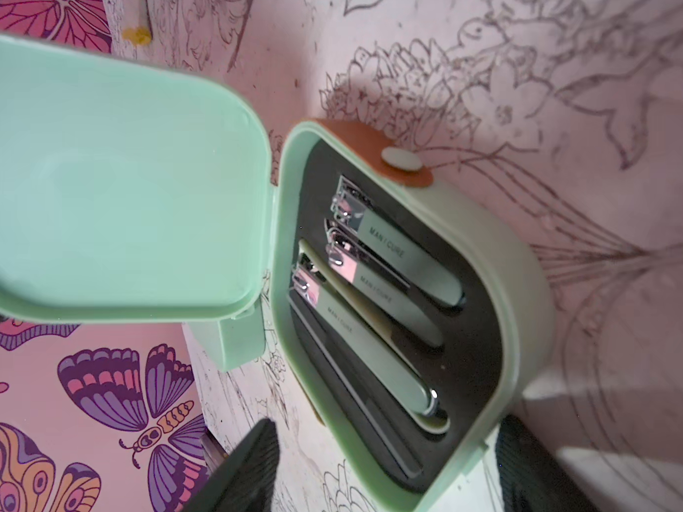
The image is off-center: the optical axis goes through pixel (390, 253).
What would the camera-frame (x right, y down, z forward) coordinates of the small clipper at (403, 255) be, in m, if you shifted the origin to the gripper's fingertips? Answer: (0.004, -0.049, -0.002)
